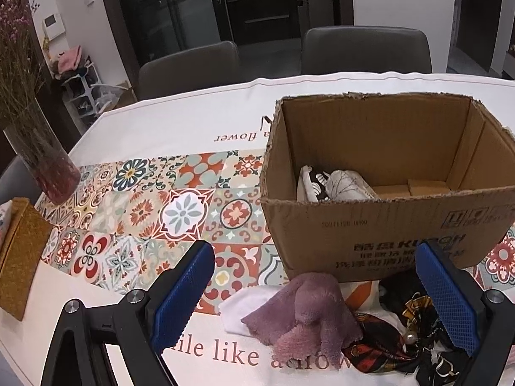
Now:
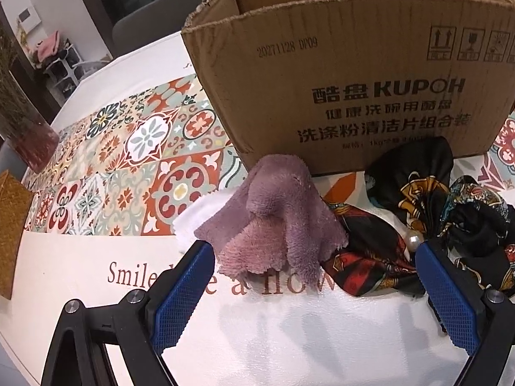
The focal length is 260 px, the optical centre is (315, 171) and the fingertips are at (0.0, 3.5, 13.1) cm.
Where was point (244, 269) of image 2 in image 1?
[291, 357]
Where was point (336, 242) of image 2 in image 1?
[354, 336]
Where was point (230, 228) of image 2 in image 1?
[276, 324]
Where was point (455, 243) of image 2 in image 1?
[439, 341]
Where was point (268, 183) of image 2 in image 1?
[312, 300]
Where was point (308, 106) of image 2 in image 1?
[348, 251]
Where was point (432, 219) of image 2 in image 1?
[425, 325]
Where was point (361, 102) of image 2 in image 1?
[387, 250]
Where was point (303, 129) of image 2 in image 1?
[341, 261]
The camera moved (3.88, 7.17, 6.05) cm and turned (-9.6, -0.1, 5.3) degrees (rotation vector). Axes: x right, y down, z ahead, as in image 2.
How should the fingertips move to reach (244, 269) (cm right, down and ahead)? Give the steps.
Same point in image 1: (291, 357)
Lens distortion: too large to triangulate
Estimated depth ≈ 15.4 cm
Right of the camera ≈ -4.5 cm
Down from the camera ≈ 6.3 cm
Offset = (right, down, depth) - fingertips = (-4.5, 6.3, 15.4) - (0.0, 3.5, 13.1) = (-4.5, 2.8, 2.3) cm
Between the fingers? no
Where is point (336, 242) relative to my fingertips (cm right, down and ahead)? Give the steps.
Same point in image 1: (354, 336)
Lens distortion: too large to triangulate
Estimated depth ≈ 18.7 cm
Right of the camera ≈ 1.6 cm
Down from the camera ≈ 5.3 cm
Offset = (right, down, depth) - fingertips = (1.6, 5.3, 18.7) - (0.0, 3.5, 13.1) = (1.6, 1.8, 5.6) cm
Between the fingers? no
